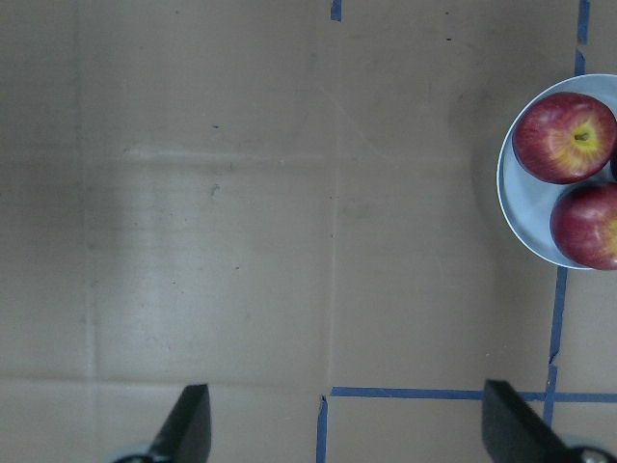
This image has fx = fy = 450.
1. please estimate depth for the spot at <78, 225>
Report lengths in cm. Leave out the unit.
44.9
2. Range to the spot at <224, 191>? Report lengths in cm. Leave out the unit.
44.5
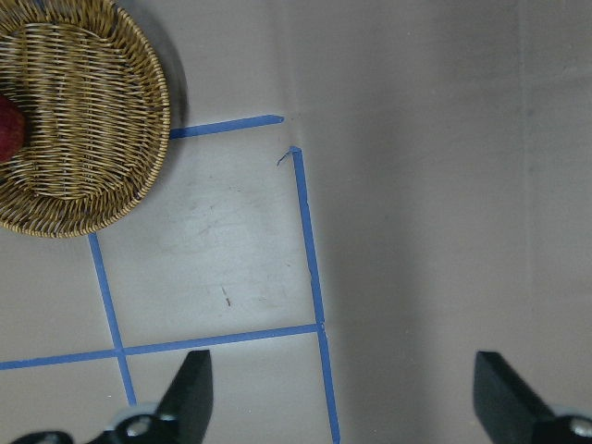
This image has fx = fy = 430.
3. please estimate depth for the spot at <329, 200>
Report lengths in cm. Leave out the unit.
46.5
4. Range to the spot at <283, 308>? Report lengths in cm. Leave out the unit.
48.9
